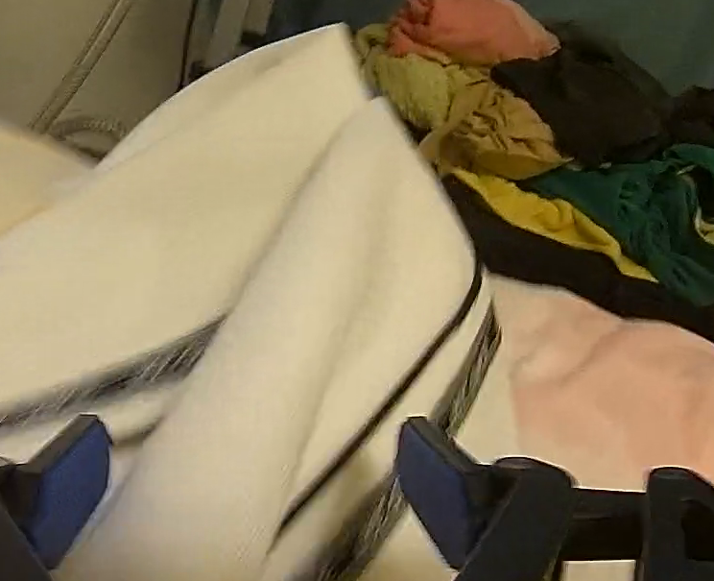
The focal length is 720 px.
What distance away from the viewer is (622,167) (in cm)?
103.2

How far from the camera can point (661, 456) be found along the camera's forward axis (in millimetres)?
364

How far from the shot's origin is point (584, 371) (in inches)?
15.66

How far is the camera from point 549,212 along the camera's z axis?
3.196ft

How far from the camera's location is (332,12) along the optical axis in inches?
51.40

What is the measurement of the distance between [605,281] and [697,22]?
76.0cm

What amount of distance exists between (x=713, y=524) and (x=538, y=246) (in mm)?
878

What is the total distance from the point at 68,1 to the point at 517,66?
38.35 inches

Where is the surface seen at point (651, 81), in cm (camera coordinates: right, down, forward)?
(53.5, -36.3, 117.4)

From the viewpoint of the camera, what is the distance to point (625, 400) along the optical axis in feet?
1.28

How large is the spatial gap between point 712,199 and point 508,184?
357mm

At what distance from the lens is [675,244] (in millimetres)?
992

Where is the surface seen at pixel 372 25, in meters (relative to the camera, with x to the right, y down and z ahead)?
(0.036, -0.468, 1.219)

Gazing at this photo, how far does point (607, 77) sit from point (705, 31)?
1.460ft

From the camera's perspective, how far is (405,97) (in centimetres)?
111.4

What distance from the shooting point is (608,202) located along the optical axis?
3.253 ft

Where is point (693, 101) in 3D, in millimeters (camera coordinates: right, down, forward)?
(612, -326, 1160)
